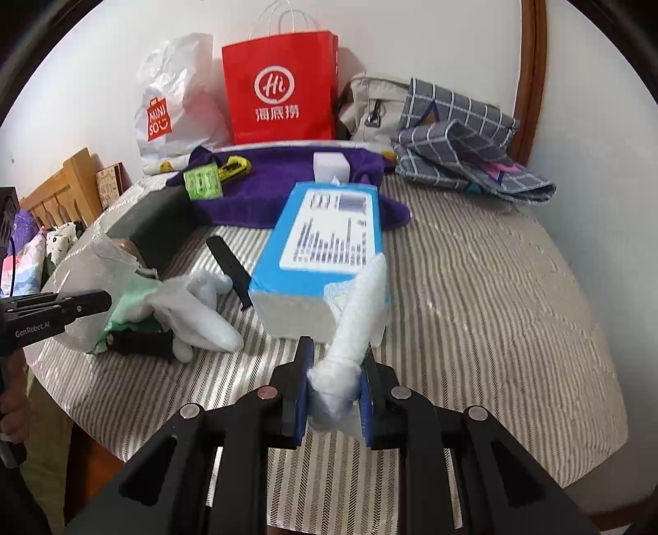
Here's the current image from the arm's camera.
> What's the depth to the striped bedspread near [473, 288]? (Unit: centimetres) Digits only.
23.3
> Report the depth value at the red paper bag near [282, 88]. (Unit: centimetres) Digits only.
39.4
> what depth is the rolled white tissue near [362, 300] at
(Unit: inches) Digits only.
4.6
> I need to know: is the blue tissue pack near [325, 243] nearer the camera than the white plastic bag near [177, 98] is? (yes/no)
Yes.
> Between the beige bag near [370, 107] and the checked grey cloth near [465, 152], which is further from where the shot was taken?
beige bag
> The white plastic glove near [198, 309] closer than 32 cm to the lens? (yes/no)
Yes.
